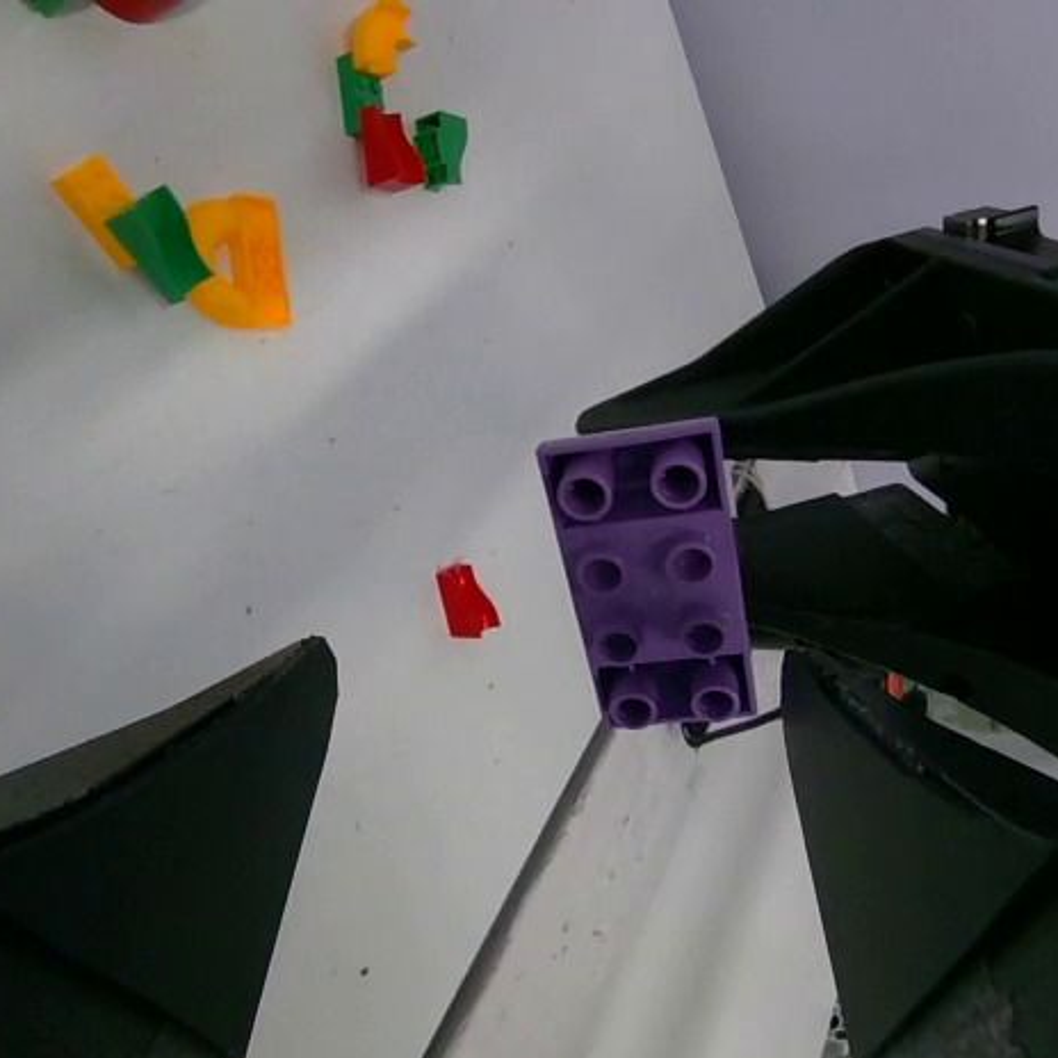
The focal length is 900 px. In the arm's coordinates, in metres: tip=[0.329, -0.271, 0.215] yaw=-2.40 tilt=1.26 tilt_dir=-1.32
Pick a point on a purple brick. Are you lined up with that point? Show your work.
Purple brick: at (635, 495)
Going straight down, the gripper lands at: (16, 651)
Gap right in the image ≈ 0.009 m
Gap up in the image ≈ 0.028 m
Image right, in the arm's axes = (cos(yaw), sin(yaw)) = (cos(-2.40), sin(-2.40)) = (-0.737, -0.675)
Image up, in the arm's axes = (-sin(yaw), cos(yaw)) = (0.675, -0.737)
Move = gap right * image right + gap up * image up = 0.009 * (-0.737, -0.675) + 0.028 * (0.675, -0.737) = (0.012, -0.027) m
Target = tip + move = (0.329, -0.271) + (0.012, -0.027) = (0.341, -0.298) m
Distance to move = sqrt(0.012^2 + (-0.027)^2) = 0.030 m
Lined up (within 0.02 m)? 0.030 >= 0.02, so no
